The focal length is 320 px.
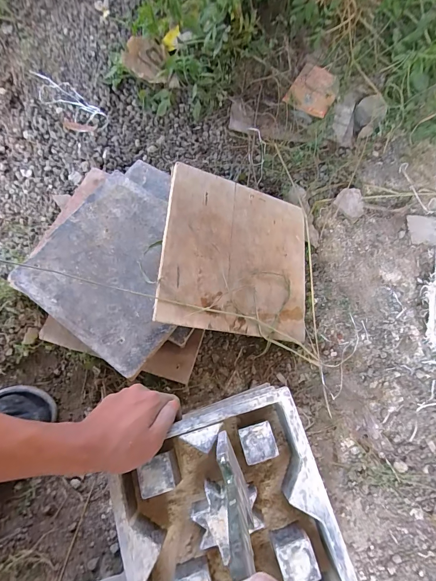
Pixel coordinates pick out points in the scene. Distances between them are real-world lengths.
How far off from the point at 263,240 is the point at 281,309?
4.60 inches

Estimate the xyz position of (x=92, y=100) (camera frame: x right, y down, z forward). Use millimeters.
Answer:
(-252, -384, 640)

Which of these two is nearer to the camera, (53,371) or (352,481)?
(352,481)

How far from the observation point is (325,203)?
59.7 centimetres

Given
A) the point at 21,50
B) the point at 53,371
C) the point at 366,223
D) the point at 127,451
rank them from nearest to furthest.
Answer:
1. the point at 127,451
2. the point at 53,371
3. the point at 366,223
4. the point at 21,50

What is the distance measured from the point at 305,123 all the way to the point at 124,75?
1.218 feet

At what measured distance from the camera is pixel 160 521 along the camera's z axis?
377mm

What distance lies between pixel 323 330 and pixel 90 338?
370mm

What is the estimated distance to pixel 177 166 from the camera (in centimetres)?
47.2

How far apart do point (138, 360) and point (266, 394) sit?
190 millimetres

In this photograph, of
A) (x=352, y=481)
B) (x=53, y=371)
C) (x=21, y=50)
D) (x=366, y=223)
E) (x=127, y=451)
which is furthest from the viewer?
(x=21, y=50)

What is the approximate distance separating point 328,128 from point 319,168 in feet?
0.285

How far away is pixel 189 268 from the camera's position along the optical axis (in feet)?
1.484

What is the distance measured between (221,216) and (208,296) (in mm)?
130

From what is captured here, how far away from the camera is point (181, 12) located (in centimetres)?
64.5

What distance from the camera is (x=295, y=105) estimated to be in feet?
2.014

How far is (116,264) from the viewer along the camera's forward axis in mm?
492

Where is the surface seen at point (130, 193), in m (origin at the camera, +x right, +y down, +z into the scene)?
(-0.146, -0.163, 0.531)

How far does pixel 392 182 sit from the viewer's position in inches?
23.85

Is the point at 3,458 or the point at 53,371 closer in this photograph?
the point at 3,458

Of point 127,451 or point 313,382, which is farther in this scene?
point 313,382

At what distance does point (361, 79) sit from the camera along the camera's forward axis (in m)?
0.628

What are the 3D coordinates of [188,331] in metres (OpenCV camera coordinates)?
(-0.045, 0.062, 0.484)
